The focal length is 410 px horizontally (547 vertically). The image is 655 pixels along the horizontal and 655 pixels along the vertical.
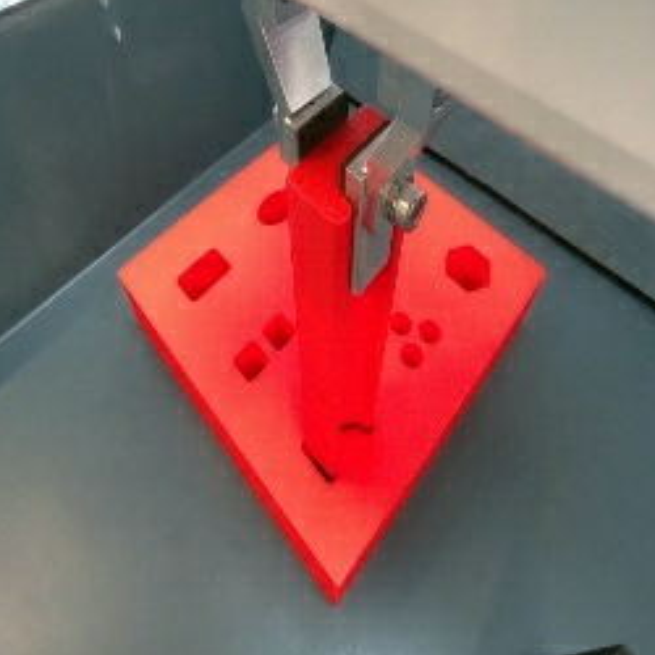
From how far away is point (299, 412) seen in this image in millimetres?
250

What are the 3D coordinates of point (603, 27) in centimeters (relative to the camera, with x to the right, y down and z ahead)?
(4.1, -3.3, 6.1)

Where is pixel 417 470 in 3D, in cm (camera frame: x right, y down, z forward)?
(5.2, 6.2, 23.6)

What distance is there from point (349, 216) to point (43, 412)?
29.1 centimetres

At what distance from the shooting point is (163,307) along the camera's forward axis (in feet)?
0.922

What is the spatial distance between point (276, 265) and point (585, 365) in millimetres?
250

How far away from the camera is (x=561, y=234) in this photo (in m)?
0.380

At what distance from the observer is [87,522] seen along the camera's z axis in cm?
26.4

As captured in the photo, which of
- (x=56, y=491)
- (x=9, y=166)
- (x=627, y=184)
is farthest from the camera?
(x=9, y=166)

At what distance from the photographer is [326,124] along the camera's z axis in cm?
12.8

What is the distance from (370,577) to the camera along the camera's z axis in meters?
0.254

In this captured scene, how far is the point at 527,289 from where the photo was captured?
0.295 meters

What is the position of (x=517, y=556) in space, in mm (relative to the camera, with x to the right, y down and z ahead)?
(121, 110, 261)

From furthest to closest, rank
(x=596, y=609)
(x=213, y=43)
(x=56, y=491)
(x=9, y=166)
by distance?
(x=213, y=43) → (x=9, y=166) → (x=56, y=491) → (x=596, y=609)

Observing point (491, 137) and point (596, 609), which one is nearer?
point (596, 609)

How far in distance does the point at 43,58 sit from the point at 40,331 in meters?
0.158

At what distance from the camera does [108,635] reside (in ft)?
0.772

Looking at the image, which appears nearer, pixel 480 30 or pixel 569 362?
pixel 480 30

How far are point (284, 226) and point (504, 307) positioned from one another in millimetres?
167

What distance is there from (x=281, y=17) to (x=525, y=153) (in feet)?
1.129

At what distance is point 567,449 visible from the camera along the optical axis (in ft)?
0.965

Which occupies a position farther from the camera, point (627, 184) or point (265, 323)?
point (265, 323)

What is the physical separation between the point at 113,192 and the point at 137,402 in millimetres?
152
